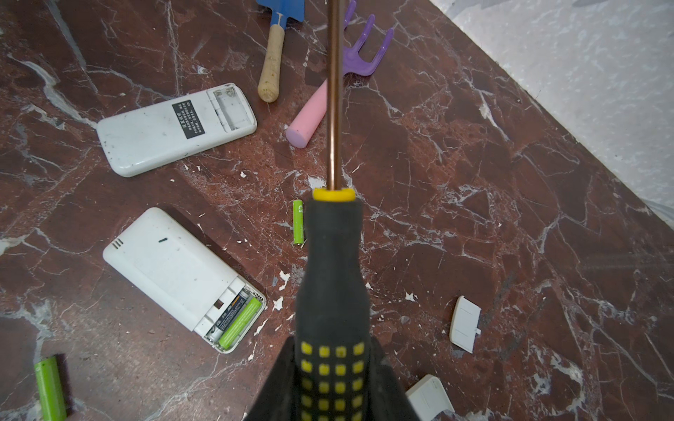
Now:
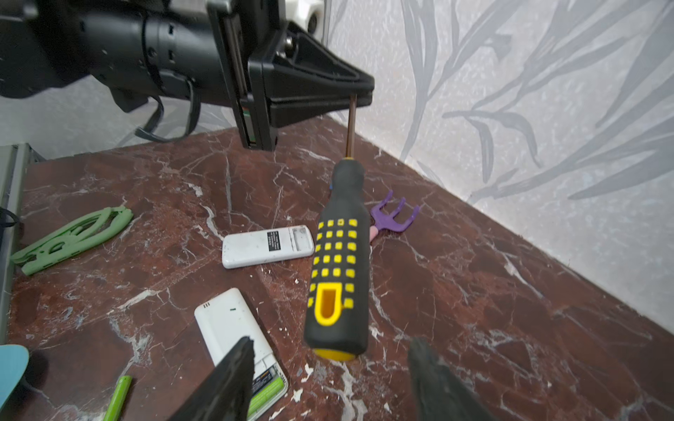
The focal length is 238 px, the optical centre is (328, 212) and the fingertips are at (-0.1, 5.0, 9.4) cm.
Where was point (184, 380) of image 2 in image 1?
[133, 334]
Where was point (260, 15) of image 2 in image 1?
out of view
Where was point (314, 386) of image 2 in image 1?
[294, 290]
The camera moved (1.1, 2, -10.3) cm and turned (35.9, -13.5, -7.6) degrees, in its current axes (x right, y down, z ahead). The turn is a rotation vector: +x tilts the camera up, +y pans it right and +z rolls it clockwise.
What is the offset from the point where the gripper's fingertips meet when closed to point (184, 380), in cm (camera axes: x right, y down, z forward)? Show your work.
Match in image 1: (133, 334)
Lens distortion: small
Without the rotation = (133, 334) rotated by (-35.9, 13.5, 7.6) degrees = (88, 536)
Shift in y = 536 - 380 = 156 px
Pixels from centre = 536 - 212 = 324 px
Depth = (focal length * move down - pixels from centre * move ahead) / shift = (238 * 2 - 324 * (-10.3)) / 156 = (476 - (-3337.2)) / 156 = 3813.2 / 156 = 24.4 cm
Right of the camera ~ -14.8 cm
Down from the camera ~ 16.2 cm
From the fingertips = (right, down, depth) - fingertips = (-14.8, 16.2, 24.4) - (-0.1, 5.0, 9.4) = (-14.7, 11.2, 15.0) cm
Would closing now pinch that exact spot? no
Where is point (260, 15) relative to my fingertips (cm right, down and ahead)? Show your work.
Match in image 1: out of view, so can't triangulate
Estimated depth ~ 15.0 cm
Right of the camera ~ -4.3 cm
Down from the camera ~ -11.7 cm
From the fingertips = (right, down, depth) - fingertips = (-4.3, -11.7, 15.0) - (-0.1, 5.0, 9.4) = (-4.2, -16.7, 5.6) cm
Would closing now pinch that exact spot? no
